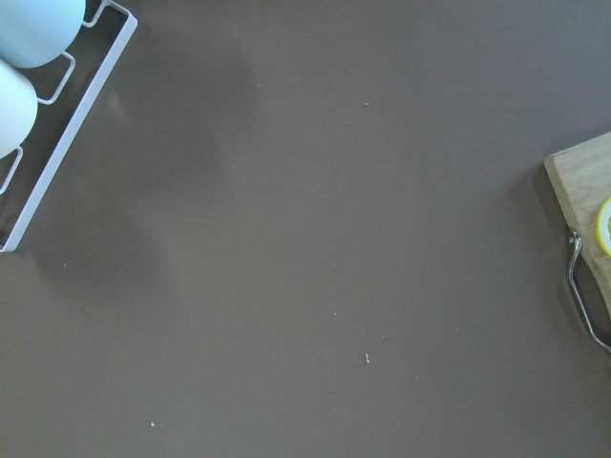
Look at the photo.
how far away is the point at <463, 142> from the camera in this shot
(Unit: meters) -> 0.359 meters.
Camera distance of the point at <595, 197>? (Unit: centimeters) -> 33.5 centimeters.
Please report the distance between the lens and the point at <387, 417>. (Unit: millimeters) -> 357 millimeters.
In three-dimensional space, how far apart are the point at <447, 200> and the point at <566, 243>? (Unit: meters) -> 0.100 meters.
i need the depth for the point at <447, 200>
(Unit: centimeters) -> 35.9 centimeters.
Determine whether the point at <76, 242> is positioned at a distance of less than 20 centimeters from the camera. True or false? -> False.
